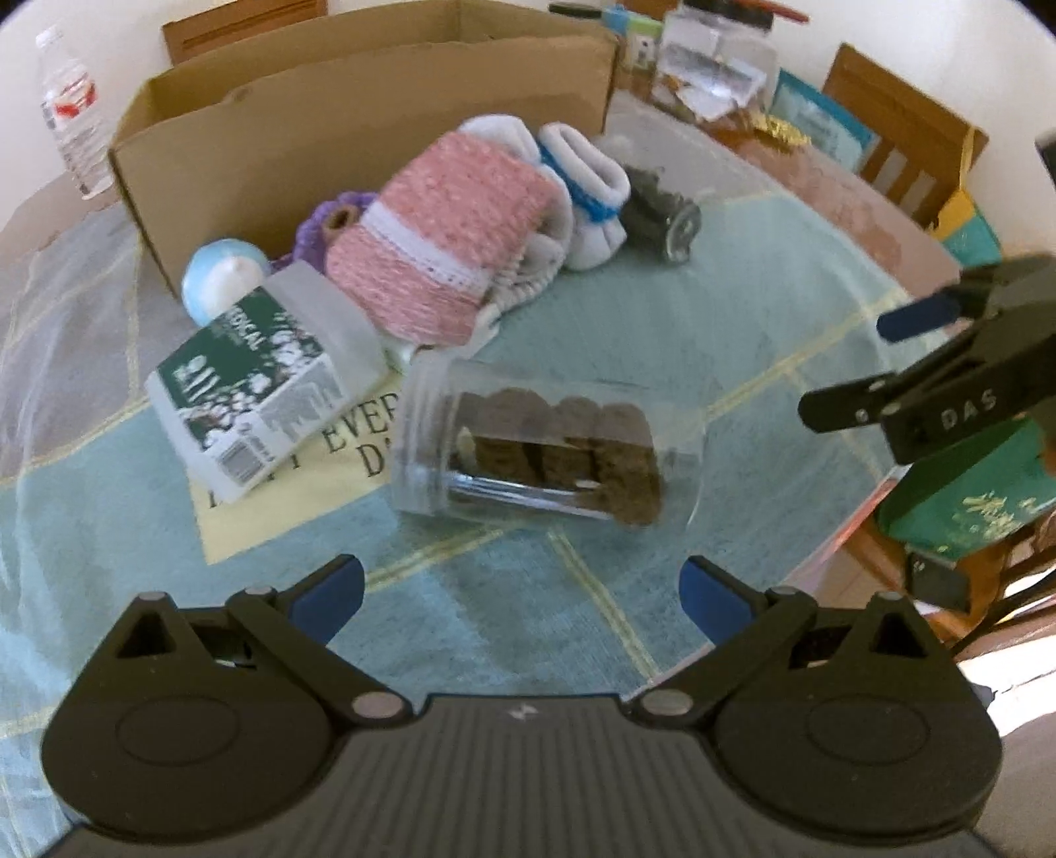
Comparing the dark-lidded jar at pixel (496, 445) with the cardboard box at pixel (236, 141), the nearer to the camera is the dark-lidded jar.
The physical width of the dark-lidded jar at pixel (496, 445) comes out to 4.4 centimetres.
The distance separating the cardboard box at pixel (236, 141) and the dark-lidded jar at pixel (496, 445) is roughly 18.9 centimetres.
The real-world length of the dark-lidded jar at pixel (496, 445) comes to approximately 9.1 centimetres.
